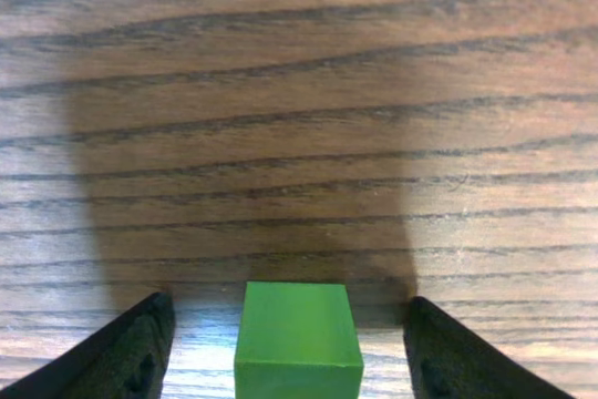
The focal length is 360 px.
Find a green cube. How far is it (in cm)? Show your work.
Position in the image: (299, 339)
Edges: (237, 340), (358, 340)
Span in the image = 358 - 237 = 121 px
True span: about 2.5 cm
Depth = focal length * true span / span in the image = 360 * 2.5 / 121 = 7.4 cm
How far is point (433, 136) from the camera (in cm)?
8.2
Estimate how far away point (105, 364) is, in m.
0.066
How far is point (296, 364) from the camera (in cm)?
6.8
